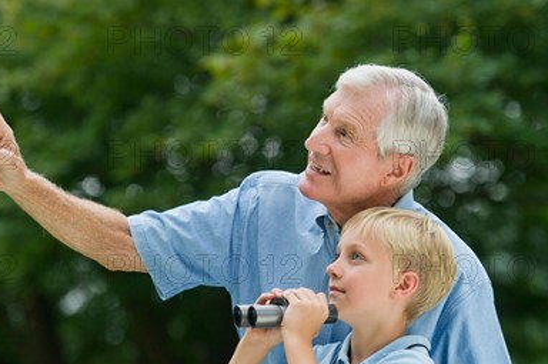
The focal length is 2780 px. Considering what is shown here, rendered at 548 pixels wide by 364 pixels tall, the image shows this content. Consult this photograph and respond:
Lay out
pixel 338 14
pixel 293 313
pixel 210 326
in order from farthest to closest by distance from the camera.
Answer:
pixel 210 326 > pixel 338 14 > pixel 293 313

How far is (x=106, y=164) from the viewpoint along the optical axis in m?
20.7

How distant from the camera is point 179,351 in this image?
27845 mm

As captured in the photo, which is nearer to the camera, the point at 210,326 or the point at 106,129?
the point at 106,129

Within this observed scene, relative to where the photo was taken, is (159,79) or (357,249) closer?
(357,249)

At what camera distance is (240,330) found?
5893 millimetres

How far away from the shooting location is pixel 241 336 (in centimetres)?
589

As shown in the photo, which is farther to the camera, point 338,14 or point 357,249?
point 338,14

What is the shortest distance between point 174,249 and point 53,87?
45.3ft

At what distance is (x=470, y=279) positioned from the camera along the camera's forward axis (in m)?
6.04

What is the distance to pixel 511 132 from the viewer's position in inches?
716

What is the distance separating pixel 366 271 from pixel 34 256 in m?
15.7

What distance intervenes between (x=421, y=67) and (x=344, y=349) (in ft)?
38.2

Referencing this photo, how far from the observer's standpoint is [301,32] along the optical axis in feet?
58.9

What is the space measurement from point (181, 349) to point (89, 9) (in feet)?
28.3

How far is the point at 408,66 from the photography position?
1753 centimetres

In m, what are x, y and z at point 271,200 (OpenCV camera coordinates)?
(-0.01, 0.05, 6.81)

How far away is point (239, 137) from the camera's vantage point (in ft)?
60.2

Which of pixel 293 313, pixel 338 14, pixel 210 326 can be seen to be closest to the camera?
pixel 293 313

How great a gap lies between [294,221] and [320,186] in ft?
1.47

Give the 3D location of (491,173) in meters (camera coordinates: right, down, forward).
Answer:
(1.65, -0.07, 21.17)

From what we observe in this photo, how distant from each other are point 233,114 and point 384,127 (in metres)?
12.4

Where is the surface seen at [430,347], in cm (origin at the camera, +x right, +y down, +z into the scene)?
(33, 35, 588)
